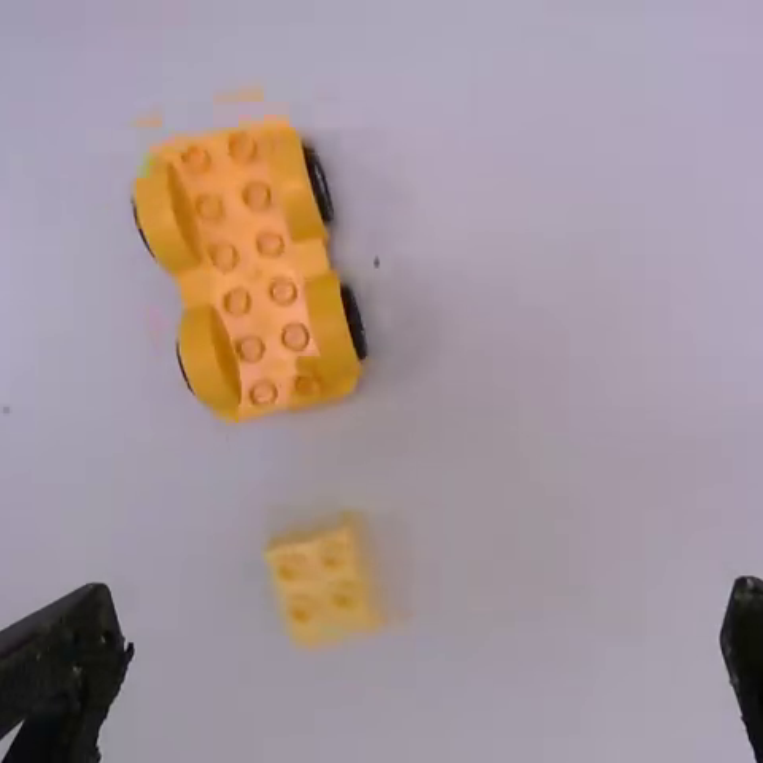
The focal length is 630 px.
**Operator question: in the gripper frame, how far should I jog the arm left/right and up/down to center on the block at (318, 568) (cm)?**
Left: 3.7 cm, then down: 8.2 cm

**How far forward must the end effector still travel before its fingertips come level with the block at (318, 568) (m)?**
0.102 m

